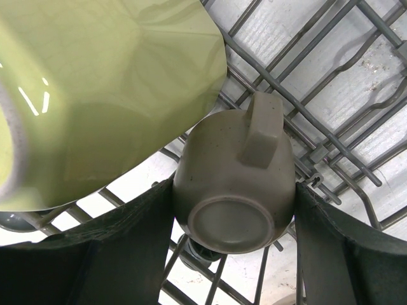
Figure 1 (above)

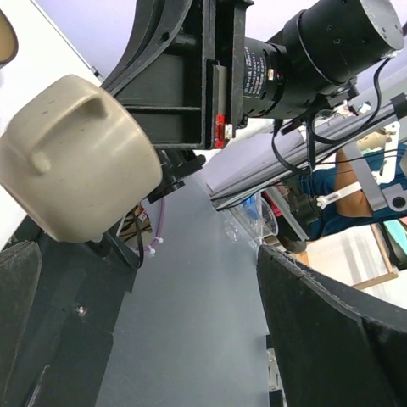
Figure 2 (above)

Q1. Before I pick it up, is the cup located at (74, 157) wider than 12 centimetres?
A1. nope

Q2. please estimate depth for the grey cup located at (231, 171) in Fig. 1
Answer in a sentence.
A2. It's roughly 11.2 centimetres from the lens.

